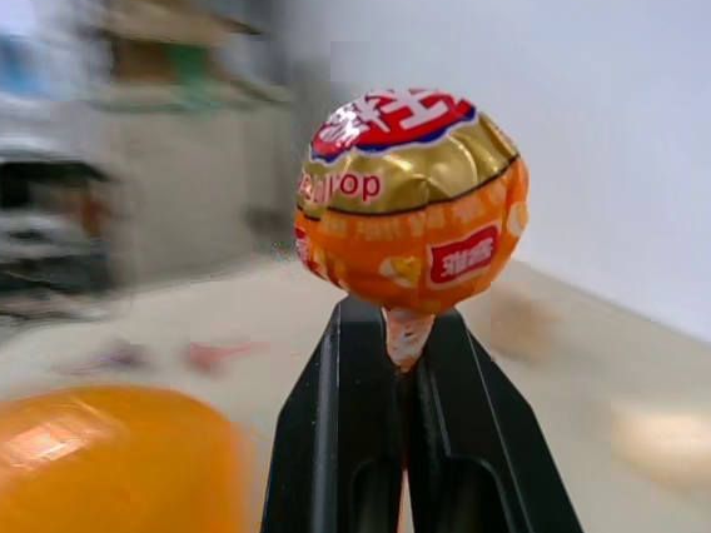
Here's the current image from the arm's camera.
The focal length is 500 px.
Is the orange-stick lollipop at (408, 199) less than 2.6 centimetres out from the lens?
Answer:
nope
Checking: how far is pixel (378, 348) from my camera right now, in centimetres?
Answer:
7.0 centimetres
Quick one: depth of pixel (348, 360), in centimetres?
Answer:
6.8 centimetres
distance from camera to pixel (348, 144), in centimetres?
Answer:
6.3 centimetres
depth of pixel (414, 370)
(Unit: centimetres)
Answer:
7.1 centimetres
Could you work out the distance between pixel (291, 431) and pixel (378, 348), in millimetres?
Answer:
17 millimetres
